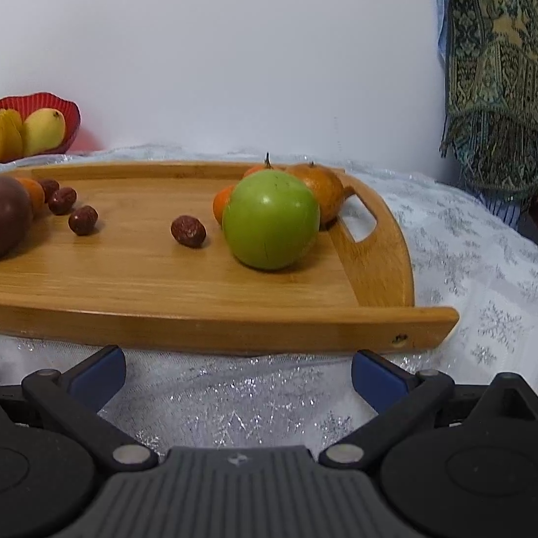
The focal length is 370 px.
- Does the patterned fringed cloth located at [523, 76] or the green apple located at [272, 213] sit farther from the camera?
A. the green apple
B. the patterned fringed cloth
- B. the patterned fringed cloth
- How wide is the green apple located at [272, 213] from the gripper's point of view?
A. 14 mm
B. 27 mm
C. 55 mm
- C. 55 mm
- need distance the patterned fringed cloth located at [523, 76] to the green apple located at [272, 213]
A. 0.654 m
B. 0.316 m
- A. 0.654 m
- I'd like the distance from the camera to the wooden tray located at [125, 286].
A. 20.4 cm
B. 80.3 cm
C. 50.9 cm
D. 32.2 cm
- A. 20.4 cm
